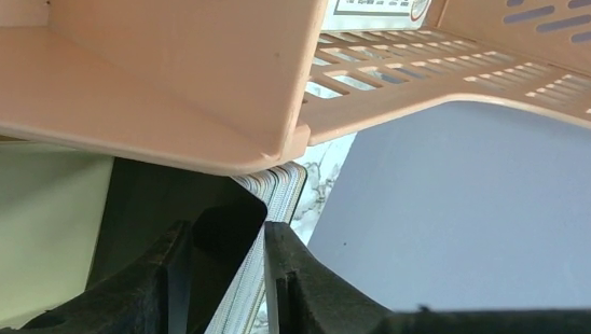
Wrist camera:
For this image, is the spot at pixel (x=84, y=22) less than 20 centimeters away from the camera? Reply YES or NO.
YES
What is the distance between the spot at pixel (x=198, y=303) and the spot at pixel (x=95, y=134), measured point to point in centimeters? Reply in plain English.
The straight-line distance between the spot at pixel (x=198, y=303) and the spot at pixel (x=95, y=134) is 7.8 centimeters.
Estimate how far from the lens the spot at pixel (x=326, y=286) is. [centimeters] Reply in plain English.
Seen from the camera, the spot at pixel (x=326, y=286) lies at a depth of 9.1 centimeters.
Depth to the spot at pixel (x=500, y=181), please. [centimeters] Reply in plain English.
The spot at pixel (x=500, y=181) lies at roughly 33.7 centimeters from the camera.
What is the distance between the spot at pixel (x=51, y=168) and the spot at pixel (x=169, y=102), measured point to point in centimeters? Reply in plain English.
A string stretched from the spot at pixel (x=51, y=168) to the spot at pixel (x=169, y=102) would measure 7.3 centimeters.
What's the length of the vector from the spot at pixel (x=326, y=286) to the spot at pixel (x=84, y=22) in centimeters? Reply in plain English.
Between the spot at pixel (x=326, y=286) and the spot at pixel (x=84, y=22), the distance is 8.8 centimeters.
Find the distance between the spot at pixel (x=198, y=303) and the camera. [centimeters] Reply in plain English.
The camera is separated from the spot at pixel (x=198, y=303) by 14.0 centimeters.
